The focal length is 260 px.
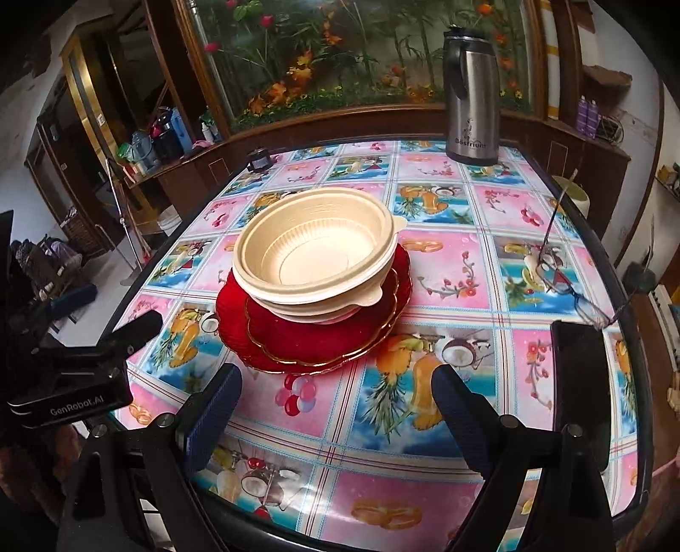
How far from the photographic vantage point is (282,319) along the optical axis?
272 mm

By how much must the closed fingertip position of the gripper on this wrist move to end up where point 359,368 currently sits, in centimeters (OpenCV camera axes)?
(2.1, 3.4, 10.9)

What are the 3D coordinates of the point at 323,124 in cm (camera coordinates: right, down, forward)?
(-6.5, -89.5, 117.7)

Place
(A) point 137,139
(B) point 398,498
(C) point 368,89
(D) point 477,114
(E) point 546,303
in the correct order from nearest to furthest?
(B) point 398,498
(E) point 546,303
(D) point 477,114
(C) point 368,89
(A) point 137,139

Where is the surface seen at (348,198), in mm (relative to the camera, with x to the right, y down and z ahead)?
(13, -99, 260)

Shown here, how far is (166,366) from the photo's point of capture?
0.917 feet

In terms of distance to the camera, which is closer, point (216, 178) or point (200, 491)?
point (200, 491)

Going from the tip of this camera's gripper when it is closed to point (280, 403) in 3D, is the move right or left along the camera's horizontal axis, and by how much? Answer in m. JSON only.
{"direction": "left", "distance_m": 0.054}

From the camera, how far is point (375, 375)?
0.757 feet

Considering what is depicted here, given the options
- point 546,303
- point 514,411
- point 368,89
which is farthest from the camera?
point 368,89

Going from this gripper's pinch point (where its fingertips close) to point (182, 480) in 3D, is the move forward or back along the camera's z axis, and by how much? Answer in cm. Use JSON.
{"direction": "back", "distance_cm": 8.1}

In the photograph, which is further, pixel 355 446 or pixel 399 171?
pixel 399 171

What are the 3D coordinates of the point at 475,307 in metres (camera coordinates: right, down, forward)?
(0.150, 0.015, 0.252)

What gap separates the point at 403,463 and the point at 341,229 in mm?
233

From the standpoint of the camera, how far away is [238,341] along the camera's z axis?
241 mm

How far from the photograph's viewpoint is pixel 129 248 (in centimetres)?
242.4

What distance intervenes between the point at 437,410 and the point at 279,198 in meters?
0.468

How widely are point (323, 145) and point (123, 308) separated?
661 mm

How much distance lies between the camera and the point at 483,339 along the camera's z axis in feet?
0.744

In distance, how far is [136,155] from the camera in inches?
49.79

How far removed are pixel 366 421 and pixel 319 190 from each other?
0.770 feet

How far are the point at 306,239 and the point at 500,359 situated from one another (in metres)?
0.239

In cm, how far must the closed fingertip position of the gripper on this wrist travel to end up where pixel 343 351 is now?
9.9

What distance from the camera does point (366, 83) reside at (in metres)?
1.023

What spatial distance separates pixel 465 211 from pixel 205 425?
1.362 feet

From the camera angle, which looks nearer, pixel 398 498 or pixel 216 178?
pixel 398 498

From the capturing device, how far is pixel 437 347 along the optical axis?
23.4cm
